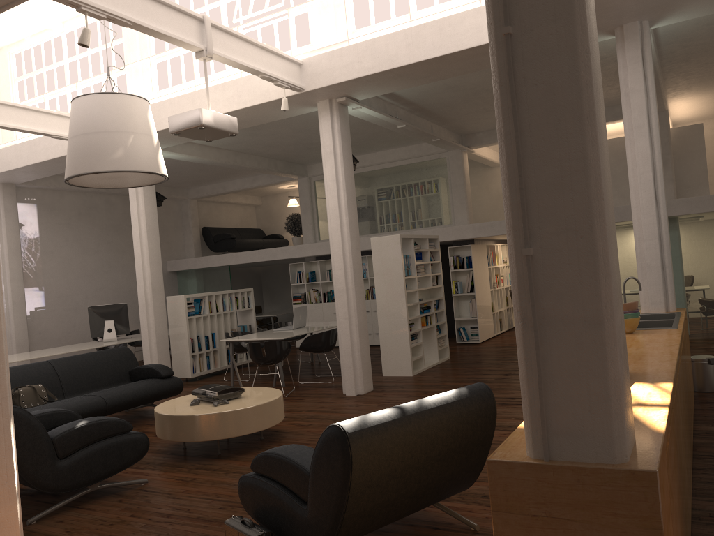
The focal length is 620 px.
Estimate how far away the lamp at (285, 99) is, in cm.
947.3
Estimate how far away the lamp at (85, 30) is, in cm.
636.8
